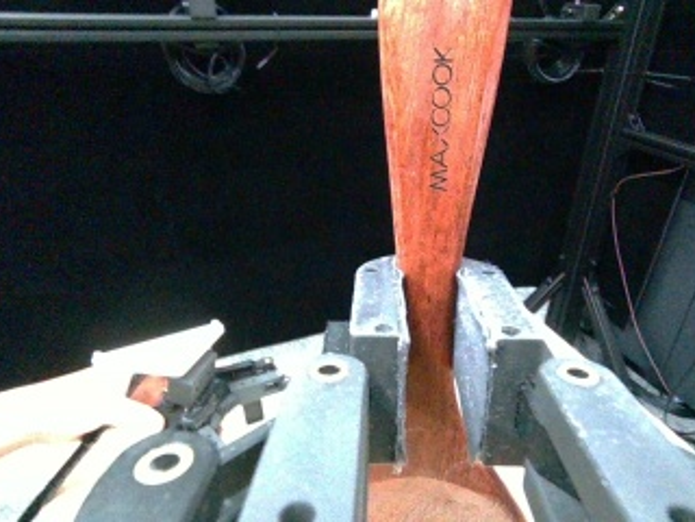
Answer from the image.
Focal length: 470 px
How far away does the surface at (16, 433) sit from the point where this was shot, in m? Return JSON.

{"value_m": 0.38}

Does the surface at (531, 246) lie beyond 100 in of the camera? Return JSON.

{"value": false}

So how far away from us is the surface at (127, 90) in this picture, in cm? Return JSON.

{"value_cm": 90}

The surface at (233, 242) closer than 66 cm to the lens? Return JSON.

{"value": false}

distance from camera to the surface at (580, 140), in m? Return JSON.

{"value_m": 1.26}

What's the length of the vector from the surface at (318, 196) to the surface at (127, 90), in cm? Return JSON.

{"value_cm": 43}

